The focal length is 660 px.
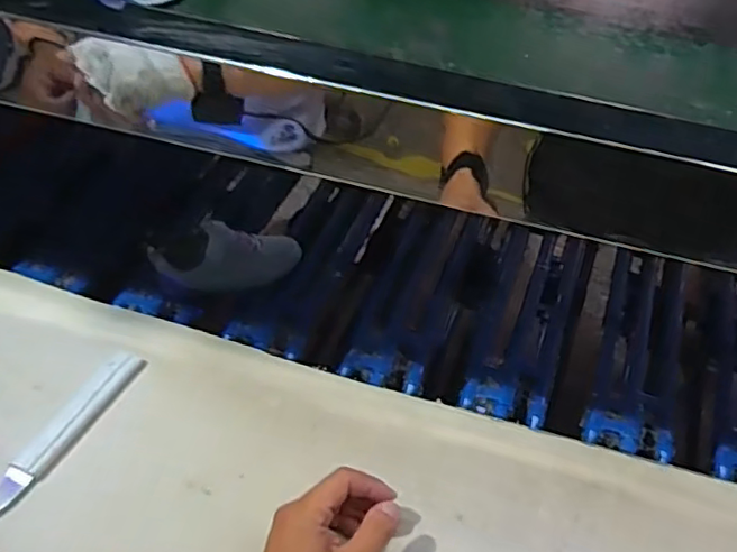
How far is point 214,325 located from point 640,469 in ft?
1.681

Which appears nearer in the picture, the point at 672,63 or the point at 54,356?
the point at 672,63

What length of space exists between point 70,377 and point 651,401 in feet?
1.909

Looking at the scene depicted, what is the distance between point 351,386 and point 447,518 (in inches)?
6.11

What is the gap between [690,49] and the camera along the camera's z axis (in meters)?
0.486

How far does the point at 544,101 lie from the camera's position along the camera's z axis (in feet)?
1.413

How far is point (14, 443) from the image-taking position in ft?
2.128

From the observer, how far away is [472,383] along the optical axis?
0.724 metres

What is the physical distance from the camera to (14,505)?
1.999ft

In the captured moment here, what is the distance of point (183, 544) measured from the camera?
581mm

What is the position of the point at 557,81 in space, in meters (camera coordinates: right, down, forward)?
(0.142, -0.144, 0.471)

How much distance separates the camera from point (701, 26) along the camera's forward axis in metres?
0.509

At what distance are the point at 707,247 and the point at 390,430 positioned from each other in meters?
0.514

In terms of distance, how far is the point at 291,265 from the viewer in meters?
0.837

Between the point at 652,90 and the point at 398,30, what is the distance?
0.204 meters

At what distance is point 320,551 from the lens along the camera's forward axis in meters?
0.486

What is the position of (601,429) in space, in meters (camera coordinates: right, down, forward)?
(0.251, 0.164, 0.672)

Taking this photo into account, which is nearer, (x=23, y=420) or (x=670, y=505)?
(x=670, y=505)

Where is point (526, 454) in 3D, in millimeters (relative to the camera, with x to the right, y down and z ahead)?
(149, 166, 596)

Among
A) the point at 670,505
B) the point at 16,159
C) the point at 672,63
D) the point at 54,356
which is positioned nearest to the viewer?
the point at 672,63

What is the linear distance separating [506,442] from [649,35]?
38.1 centimetres

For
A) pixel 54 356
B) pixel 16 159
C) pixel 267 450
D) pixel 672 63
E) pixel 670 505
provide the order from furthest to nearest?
pixel 16 159
pixel 54 356
pixel 267 450
pixel 670 505
pixel 672 63
